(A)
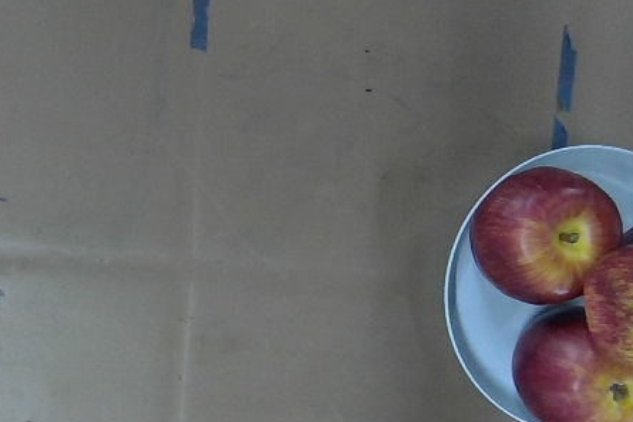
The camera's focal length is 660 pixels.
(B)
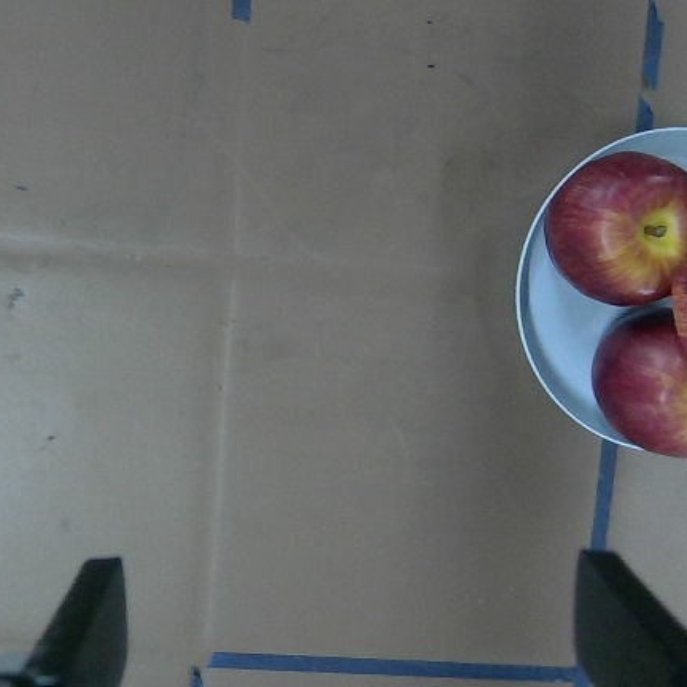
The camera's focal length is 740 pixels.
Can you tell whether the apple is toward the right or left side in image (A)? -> Right
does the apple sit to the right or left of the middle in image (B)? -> Right
